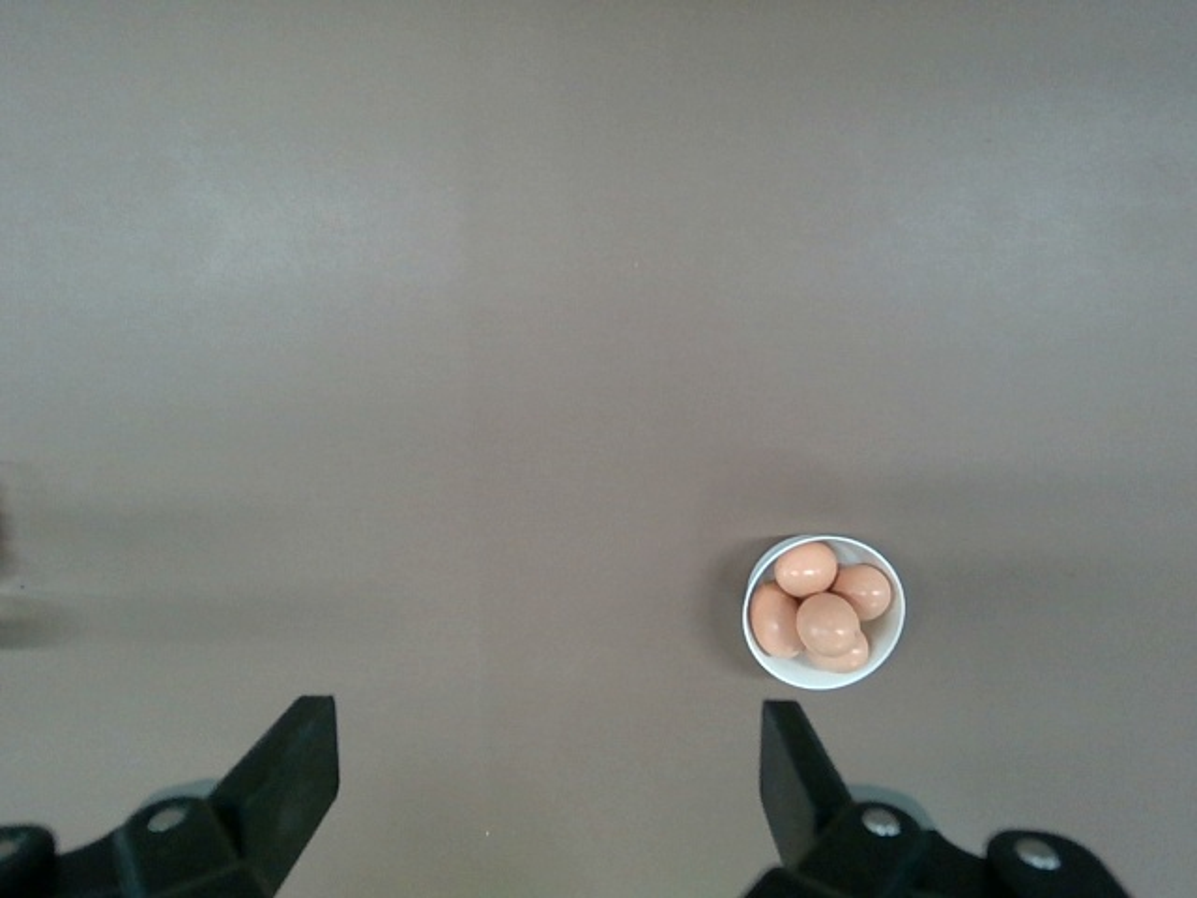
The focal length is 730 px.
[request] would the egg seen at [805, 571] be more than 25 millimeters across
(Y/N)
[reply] Y
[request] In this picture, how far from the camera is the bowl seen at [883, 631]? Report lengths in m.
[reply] Around 0.530 meters
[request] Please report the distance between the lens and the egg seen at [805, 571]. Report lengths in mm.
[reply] Around 513 millimeters
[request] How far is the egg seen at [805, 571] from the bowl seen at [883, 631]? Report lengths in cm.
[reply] Around 8.0 centimeters
